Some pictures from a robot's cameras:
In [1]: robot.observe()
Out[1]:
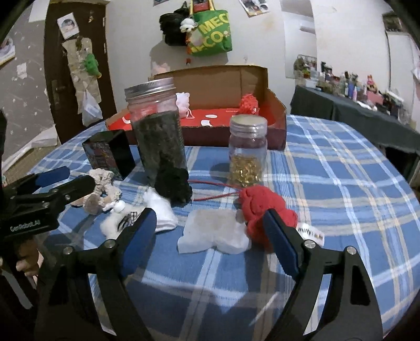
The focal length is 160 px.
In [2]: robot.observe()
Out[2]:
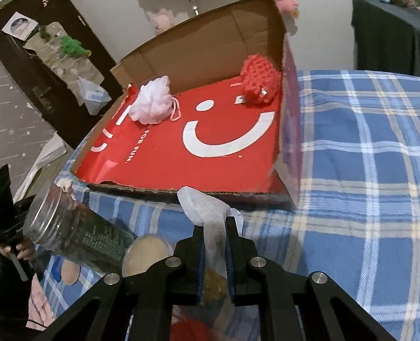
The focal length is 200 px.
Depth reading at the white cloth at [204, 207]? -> 0.12 metres.
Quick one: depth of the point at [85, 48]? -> 1.16 metres.
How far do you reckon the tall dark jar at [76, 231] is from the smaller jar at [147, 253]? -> 0.08 metres.
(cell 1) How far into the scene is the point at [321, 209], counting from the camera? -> 0.14 metres.
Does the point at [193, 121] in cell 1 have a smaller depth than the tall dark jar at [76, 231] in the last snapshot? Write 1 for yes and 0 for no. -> 0
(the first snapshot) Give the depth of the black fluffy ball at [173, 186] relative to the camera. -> 0.16 metres.
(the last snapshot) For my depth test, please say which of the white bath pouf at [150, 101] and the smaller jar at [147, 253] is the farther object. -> The white bath pouf.
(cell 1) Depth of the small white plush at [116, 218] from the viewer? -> 0.14 metres.
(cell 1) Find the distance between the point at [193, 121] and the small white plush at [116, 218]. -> 0.31 metres.
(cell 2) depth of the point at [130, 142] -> 0.37 metres.
